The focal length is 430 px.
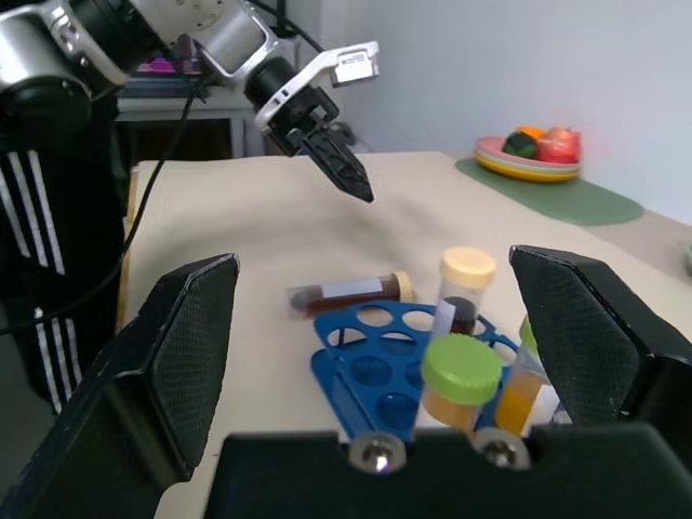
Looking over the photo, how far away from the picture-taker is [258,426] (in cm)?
28.1

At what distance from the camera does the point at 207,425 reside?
7.9cm

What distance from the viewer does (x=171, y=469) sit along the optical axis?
0.228 ft

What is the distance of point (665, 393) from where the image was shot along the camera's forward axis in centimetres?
6.1

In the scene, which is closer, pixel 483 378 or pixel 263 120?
pixel 483 378

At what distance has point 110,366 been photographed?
0.199 ft

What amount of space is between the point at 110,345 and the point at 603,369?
0.256 ft

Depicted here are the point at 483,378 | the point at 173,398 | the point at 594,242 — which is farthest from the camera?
the point at 594,242

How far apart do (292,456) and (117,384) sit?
0.029 m

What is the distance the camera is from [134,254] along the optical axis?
0.456 meters

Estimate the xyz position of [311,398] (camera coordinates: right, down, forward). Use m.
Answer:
(-0.023, 0.099, 0.305)

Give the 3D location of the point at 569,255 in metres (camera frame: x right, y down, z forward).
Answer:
(0.044, -0.001, 0.084)

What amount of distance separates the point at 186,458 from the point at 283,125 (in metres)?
0.324

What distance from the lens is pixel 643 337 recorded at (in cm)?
6.3

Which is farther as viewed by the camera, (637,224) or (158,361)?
(637,224)

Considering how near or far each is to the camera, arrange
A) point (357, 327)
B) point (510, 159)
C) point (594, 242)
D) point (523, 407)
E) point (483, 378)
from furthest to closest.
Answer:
point (510, 159)
point (594, 242)
point (357, 327)
point (523, 407)
point (483, 378)

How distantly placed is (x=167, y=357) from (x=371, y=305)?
276 mm

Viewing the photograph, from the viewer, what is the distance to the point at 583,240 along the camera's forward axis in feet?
1.867

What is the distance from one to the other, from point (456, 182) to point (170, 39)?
0.530 m

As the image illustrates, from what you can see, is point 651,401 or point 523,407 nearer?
point 651,401

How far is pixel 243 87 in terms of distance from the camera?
367mm

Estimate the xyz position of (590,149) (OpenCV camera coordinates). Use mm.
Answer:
(444, -199, 769)

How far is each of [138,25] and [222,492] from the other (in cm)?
34.8
